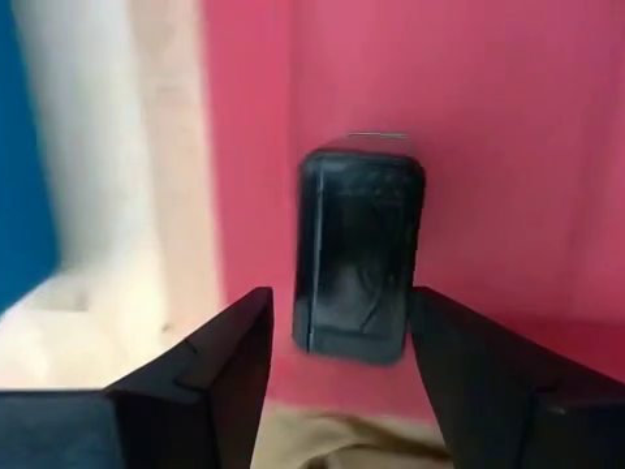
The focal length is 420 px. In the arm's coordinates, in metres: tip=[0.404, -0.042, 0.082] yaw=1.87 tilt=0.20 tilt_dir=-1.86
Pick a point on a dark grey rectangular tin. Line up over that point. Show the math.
Dark grey rectangular tin: pixel (358, 254)
Where the gripper would land: (338, 311)
Error right in the image ~ 0.005 m
Error up in the image ~ 0.016 m
Image right, in the arm's axes = (cos(yaw), sin(yaw)) = (cos(1.87), sin(1.87)) = (-0.295, 0.956)
Image up, in the arm's axes = (-sin(yaw), cos(yaw)) = (-0.956, -0.295)
Move = error right * image right + error up * image up = 0.005 * (-0.295, 0.956) + 0.016 * (-0.956, -0.295) = (-0.017, 0.000) m
Goal = tip + move = (0.404, -0.042) + (-0.017, 0.000) = (0.387, -0.042) m
Distance to move = sqrt((-0.017)**2 + 0.000**2) = 0.017 m
Lined up before moving (within 0.02 m)? 0.017 < 0.02, so yes
